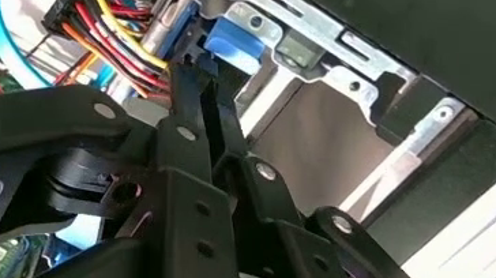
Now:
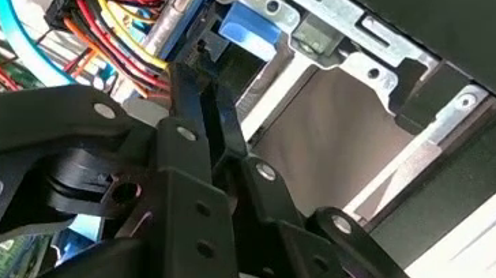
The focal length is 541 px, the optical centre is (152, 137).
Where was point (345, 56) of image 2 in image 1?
[328, 69]
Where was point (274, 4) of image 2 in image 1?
[258, 20]
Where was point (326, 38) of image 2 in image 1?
[309, 52]
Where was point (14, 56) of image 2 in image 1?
[5, 68]
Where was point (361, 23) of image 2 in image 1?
[341, 39]
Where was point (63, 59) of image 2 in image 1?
[55, 70]
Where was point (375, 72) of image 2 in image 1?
[356, 85]
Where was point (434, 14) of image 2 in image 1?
[410, 29]
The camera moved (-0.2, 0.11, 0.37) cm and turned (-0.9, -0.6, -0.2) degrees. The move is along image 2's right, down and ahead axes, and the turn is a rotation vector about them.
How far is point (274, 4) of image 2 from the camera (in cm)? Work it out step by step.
In image 1: (258, 20)
Lens distortion: small
Corrected for the turn = (258, 20) rotated by (0.9, 0.6, 0.2) degrees = (265, 11)
Shift in x = 265 - 274 = -9 px, too small to triangulate
Depth ≈ 15.0 cm
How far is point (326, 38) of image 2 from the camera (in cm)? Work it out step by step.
In image 1: (309, 52)
Lens distortion: small
Corrected for the turn = (309, 52) rotated by (0.9, 0.6, 0.2) degrees = (316, 44)
Shift in x = 316 - 326 = -10 px
Pixels from centre = 316 - 152 = 164 px
Depth = (focal length × move right - pixels from centre × move ahead) / shift = (541 × (-0.2) - 164 × 0.37) / (-10) = (-108.2 - 60.68) / (-10) = -168.88 / (-10) = 16.9 cm
